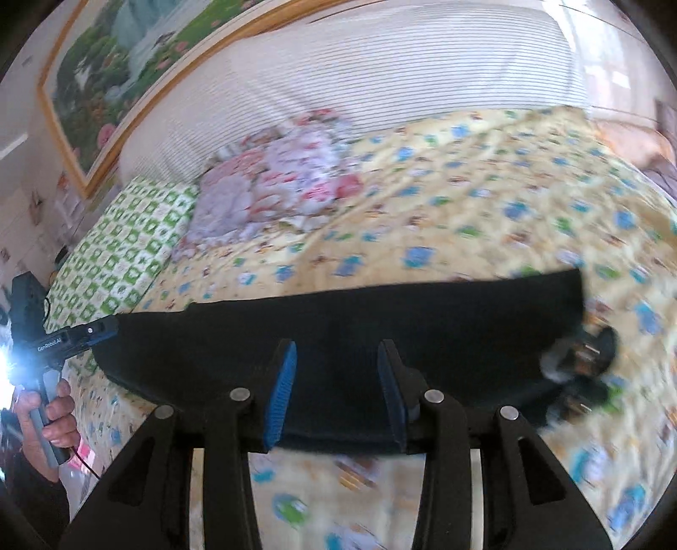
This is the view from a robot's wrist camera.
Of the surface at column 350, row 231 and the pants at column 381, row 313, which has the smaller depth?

the pants at column 381, row 313

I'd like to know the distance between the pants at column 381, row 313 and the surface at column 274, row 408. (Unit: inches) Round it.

5 inches

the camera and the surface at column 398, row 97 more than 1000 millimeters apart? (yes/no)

no

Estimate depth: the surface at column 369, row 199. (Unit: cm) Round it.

38 centimeters

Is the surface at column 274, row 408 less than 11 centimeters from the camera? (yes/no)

yes

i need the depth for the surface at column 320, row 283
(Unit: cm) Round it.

29 centimeters

